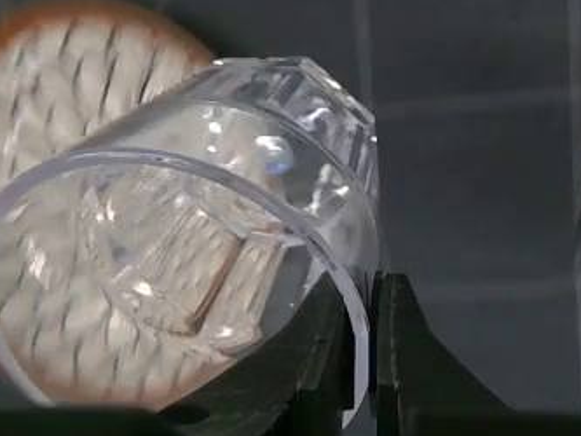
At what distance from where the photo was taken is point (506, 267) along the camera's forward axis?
0.314 meters

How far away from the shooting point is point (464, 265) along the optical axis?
1.054 ft

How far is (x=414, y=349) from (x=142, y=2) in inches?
11.56

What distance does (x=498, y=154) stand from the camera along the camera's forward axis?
305 millimetres

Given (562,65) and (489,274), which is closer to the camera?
(562,65)

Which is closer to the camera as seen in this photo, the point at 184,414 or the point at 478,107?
the point at 184,414

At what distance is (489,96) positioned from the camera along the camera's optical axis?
0.990 ft

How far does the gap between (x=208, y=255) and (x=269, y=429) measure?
0.377 ft

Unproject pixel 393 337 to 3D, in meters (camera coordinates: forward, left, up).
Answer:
(0.104, -0.016, -0.018)

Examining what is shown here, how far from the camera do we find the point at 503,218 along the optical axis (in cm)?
31.0

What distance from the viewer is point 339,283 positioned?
13.1cm

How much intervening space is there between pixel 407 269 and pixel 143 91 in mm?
159

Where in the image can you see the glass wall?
[194,224]

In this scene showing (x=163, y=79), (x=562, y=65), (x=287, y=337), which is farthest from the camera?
(x=163, y=79)

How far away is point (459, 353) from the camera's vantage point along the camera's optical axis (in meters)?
0.333

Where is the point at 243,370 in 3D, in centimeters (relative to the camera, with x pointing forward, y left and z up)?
(9.4, 0.6, -2.0)

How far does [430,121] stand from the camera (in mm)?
313

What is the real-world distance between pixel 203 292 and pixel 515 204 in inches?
7.01
